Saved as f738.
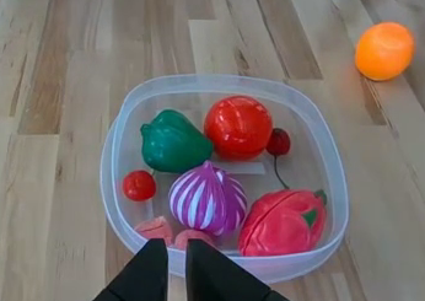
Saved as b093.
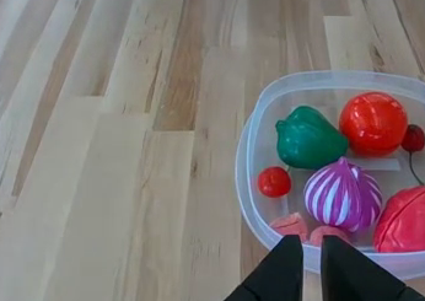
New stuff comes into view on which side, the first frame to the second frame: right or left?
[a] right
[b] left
b
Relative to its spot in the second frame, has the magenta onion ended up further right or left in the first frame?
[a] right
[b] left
b
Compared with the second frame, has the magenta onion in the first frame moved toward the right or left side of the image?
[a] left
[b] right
a
